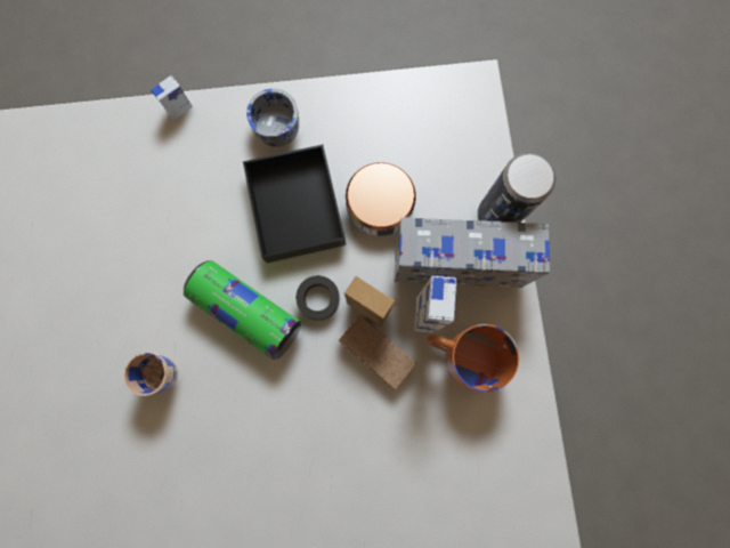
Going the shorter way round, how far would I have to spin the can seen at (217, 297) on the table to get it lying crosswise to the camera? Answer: about 34°
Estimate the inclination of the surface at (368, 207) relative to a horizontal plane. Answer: about 0°
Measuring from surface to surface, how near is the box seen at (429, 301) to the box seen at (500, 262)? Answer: about 0.7 in
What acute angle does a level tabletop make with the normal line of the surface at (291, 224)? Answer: about 90°
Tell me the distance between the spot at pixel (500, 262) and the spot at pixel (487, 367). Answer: about 5.6 in
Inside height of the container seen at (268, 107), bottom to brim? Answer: about 1.2 in
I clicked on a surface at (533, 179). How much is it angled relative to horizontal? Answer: about 0°
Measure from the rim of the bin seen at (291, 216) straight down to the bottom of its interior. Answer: about 1.2 in
